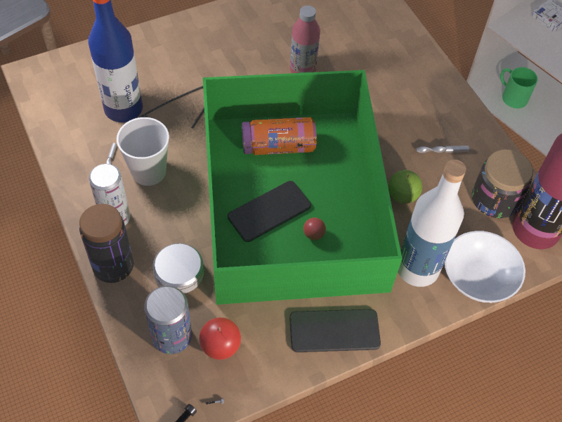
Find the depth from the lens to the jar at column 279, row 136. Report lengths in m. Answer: 1.49 meters
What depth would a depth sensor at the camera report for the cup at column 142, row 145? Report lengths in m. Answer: 1.49 meters
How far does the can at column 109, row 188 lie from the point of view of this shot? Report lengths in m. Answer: 1.33 meters
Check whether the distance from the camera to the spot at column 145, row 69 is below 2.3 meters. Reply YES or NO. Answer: YES
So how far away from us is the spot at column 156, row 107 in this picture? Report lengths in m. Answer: 1.59 meters
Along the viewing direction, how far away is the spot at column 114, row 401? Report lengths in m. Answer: 2.02 meters
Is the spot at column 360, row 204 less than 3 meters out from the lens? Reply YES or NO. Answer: YES
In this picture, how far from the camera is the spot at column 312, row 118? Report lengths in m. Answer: 1.59 meters
